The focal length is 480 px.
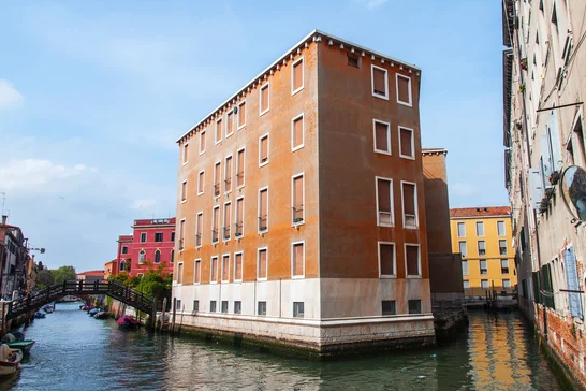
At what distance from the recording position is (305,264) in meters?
19.0

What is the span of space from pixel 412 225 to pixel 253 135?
9.28 metres

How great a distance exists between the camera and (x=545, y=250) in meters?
16.3

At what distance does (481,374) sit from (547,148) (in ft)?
23.8

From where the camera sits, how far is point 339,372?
1521 centimetres

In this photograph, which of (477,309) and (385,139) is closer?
(385,139)

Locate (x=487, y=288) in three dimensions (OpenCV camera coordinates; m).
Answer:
(24.93, 11.87, 60.47)

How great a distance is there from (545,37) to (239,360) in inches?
588

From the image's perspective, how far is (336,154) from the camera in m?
19.6

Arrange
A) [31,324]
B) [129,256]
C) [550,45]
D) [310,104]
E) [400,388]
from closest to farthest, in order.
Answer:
1. [550,45]
2. [400,388]
3. [310,104]
4. [31,324]
5. [129,256]

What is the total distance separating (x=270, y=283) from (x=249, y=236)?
3351 mm

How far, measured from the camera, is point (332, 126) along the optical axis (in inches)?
778

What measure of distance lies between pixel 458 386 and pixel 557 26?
9.35 meters

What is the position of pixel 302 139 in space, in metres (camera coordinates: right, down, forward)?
(0.39, -2.42, 20.45)

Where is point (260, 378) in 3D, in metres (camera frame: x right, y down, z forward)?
(-1.01, 5.67, 14.78)

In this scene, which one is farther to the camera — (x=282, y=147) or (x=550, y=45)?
(x=282, y=147)

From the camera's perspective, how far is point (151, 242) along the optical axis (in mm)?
61903

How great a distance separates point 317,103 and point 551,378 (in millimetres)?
12662

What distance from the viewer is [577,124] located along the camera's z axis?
327 inches

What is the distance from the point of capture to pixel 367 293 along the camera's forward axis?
18.9 m

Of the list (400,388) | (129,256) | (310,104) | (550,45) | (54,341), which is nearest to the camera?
(550,45)

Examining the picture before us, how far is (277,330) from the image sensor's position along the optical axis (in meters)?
19.9

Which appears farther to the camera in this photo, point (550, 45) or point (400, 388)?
point (400, 388)
